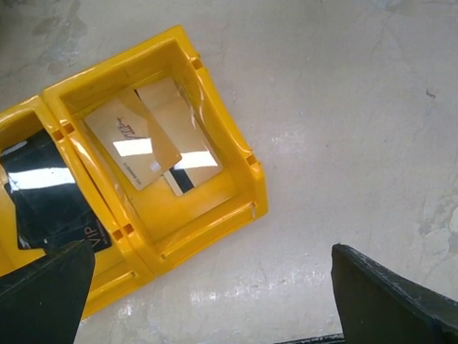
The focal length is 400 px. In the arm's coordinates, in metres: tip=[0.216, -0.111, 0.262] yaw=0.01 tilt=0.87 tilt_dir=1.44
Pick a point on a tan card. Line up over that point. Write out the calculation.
Tan card: pixel (123, 125)
Going straight down, the gripper lands at: (177, 212)
Offset right in the image ≈ -0.052 m
Offset up in the image ≈ 0.083 m
Image right, in the arm's axes = (cos(yaw), sin(yaw)) = (cos(0.01), sin(0.01)) = (1.000, 0.010)
Image up, in the arm's axes = (-sin(yaw), cos(yaw)) = (-0.010, 1.000)
Move = offset right × image right + offset up × image up = -0.052 × (1.000, 0.010) + 0.083 × (-0.010, 1.000) = (-0.053, 0.082) m
Goal = tip + move = (0.216, -0.111) + (-0.053, 0.082) = (0.163, -0.029) m
Distance to move = √((-0.053)² + 0.082²) = 0.098 m
Already lined up (within 0.02 m)? 0.098 ≥ 0.02, so no
